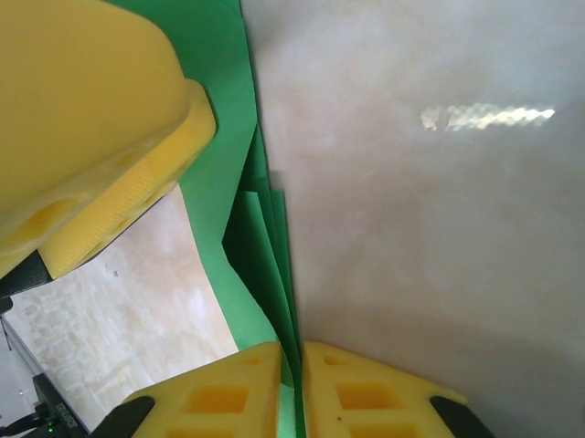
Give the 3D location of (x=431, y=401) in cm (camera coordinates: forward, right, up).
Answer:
(6.1, 2.4, -3.1)

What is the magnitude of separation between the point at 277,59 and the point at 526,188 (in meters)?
0.054

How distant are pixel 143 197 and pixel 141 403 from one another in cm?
4.7

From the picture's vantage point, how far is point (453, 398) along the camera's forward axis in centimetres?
6.5

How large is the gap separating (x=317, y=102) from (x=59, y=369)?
35.9 cm

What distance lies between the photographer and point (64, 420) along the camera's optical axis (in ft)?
1.049

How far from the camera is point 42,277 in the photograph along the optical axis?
0.294 ft

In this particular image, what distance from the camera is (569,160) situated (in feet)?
0.158

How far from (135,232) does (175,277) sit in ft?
0.094

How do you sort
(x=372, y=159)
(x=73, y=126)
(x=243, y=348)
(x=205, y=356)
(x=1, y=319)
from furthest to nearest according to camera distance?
(x=1, y=319) → (x=205, y=356) → (x=243, y=348) → (x=372, y=159) → (x=73, y=126)

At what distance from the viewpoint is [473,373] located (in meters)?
0.064

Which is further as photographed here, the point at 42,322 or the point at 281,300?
the point at 42,322

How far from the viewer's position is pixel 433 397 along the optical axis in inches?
2.47

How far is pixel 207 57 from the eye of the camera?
0.085 m

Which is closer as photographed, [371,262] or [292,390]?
[371,262]

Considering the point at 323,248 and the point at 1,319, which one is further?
the point at 1,319

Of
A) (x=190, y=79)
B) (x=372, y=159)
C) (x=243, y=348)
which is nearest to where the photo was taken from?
(x=372, y=159)

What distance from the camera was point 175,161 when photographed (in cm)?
8.5

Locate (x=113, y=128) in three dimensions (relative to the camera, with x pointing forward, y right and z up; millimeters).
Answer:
(43, -22, 11)

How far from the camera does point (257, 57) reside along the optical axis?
0.080 m

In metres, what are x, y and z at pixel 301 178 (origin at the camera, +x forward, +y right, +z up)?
(0.080, 0.002, 0.010)

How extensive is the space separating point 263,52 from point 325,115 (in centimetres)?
2.1

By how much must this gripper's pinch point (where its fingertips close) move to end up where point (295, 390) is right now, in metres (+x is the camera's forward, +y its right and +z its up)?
(0.001, 0.000, -0.009)

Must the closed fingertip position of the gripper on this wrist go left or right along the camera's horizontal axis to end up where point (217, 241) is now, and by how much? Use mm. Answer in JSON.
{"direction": "left", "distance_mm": 22}

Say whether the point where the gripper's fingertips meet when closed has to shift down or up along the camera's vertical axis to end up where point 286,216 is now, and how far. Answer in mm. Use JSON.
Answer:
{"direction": "up", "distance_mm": 37}

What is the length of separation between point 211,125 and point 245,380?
0.189 feet

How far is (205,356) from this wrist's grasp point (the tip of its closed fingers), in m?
0.050
